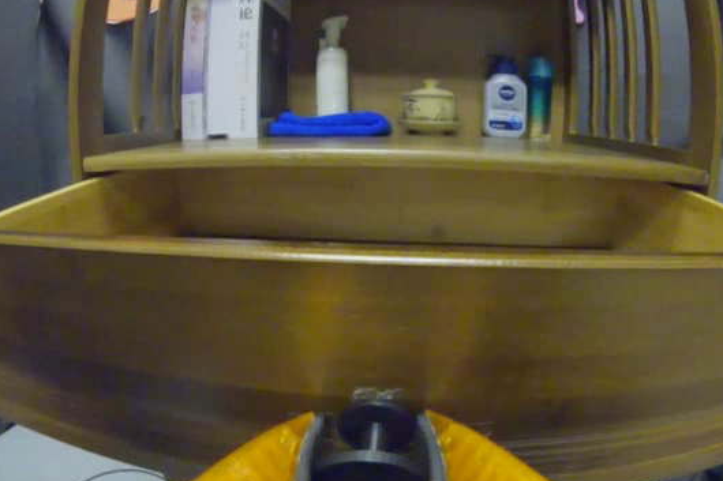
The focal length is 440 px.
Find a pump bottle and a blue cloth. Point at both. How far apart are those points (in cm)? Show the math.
Pump bottle: at (332, 67), depth ≈ 54.8 cm
Blue cloth: at (330, 126), depth ≈ 47.7 cm
Offset in the image plane ≈ 12.1 cm
Depth offset = 54.8 - 47.7 = 7.1 cm
Distance = √(offset in the image plane² + depth offset²) = √(12.1² + 7.1²) = 14.0 cm
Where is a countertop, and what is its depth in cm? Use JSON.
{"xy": [393, 154], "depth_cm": 29.8}
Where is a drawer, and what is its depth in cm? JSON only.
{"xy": [393, 333], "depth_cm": 13.3}
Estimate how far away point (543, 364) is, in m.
0.136
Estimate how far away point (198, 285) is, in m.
0.132
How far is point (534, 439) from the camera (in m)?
0.146
